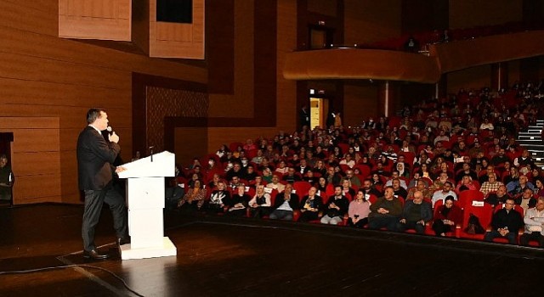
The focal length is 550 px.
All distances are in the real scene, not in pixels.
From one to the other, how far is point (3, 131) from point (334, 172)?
13.1 feet

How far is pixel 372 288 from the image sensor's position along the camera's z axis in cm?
291

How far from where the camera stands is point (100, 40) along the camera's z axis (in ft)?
25.2

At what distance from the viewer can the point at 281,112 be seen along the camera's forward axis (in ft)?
39.3

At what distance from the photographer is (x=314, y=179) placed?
7.03 metres

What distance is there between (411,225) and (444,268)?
70.4 inches

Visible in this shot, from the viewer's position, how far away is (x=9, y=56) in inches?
256

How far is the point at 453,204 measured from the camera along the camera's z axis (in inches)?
200

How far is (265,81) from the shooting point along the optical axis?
11562 millimetres

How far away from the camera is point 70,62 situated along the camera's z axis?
7.40 metres

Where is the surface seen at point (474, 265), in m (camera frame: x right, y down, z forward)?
(1.25, 0.72, 3.43)

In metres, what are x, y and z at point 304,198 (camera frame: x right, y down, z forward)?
(0.35, 0.54, 5.92)

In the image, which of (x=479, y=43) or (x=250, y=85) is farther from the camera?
(x=479, y=43)

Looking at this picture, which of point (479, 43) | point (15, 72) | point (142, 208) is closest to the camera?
point (142, 208)

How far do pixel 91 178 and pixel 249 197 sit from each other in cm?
310

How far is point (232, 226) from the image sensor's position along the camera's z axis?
15.7ft

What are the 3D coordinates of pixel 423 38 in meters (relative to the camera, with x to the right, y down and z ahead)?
(3.58, -2.60, 13.09)

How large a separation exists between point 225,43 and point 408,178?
5.13 meters

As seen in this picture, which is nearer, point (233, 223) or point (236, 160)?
point (233, 223)

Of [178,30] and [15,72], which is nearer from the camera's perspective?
[15,72]

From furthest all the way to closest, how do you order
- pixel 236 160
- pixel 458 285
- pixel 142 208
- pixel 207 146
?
pixel 207 146 → pixel 236 160 → pixel 142 208 → pixel 458 285

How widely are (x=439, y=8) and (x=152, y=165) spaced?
1494 cm

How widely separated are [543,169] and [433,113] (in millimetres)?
3522
